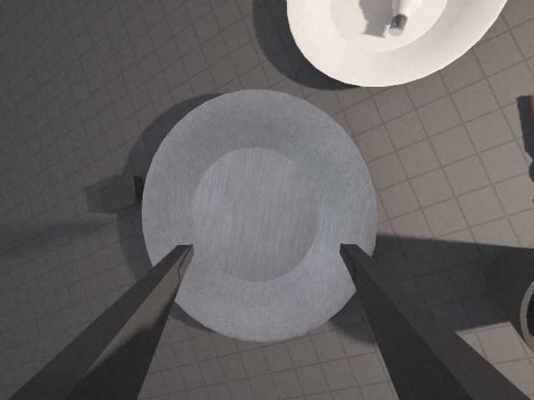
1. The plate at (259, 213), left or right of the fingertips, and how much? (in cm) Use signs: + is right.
-0.7
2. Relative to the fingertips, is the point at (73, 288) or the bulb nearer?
bulb
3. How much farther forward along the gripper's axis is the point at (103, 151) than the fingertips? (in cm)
22.2
